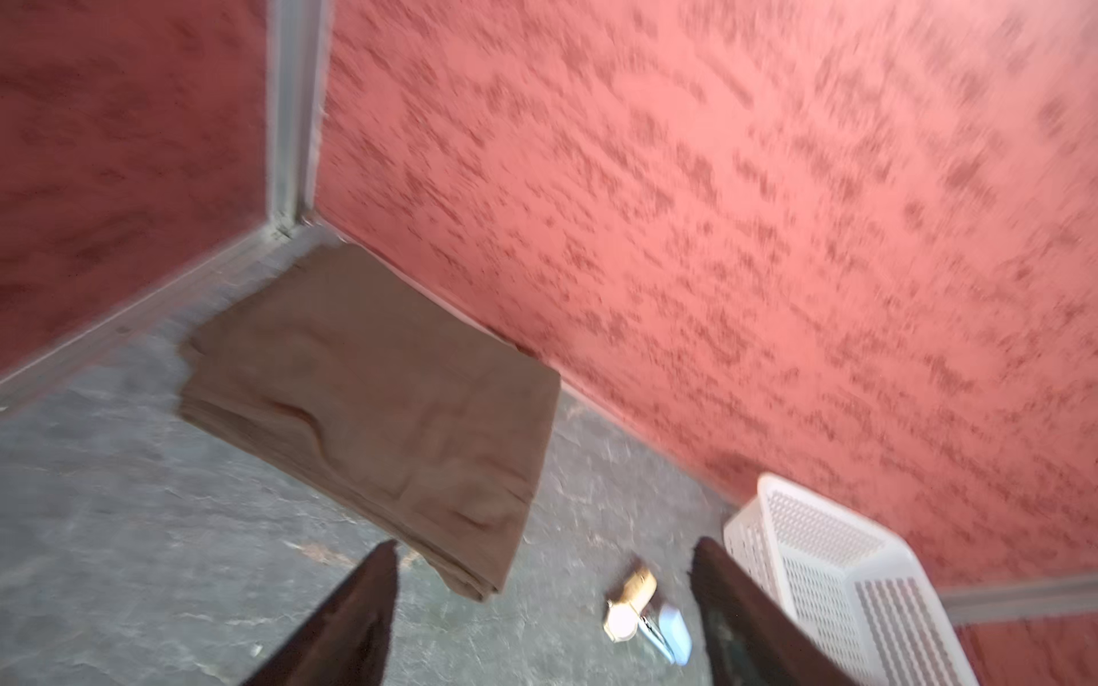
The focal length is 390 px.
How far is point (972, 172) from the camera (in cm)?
31.1
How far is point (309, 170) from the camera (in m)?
0.493
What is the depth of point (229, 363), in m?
0.328
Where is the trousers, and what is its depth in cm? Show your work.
Position in the image: (368, 386)
Edge pixels: (229, 307), (532, 499)
Apparent size = sqrt((532 - 229)^2 + (499 - 307)^2) = 359 px
Physical size ≈ 34.0 cm
Depth = focal length * physical size / apparent size = 390 * 34.0 / 359 = 36.9 cm
